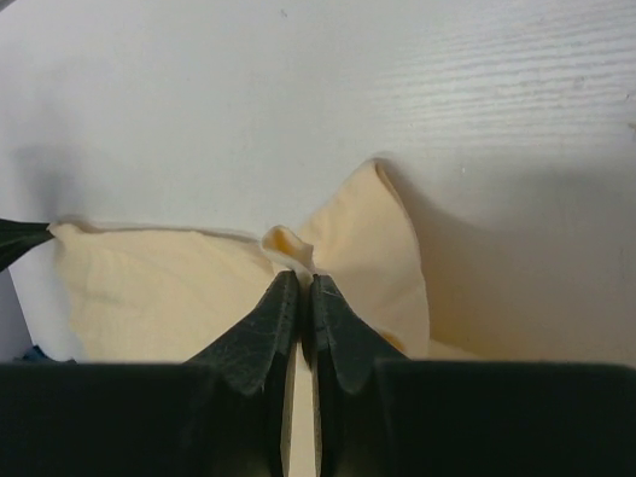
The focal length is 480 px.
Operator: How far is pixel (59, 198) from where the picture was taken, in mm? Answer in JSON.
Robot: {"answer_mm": 526}
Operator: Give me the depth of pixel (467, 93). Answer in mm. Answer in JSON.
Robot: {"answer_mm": 204}
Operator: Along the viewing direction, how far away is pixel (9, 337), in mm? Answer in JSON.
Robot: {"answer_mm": 793}
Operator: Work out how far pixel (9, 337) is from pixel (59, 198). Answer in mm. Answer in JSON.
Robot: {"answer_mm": 412}
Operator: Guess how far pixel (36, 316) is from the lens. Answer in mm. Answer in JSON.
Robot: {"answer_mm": 719}
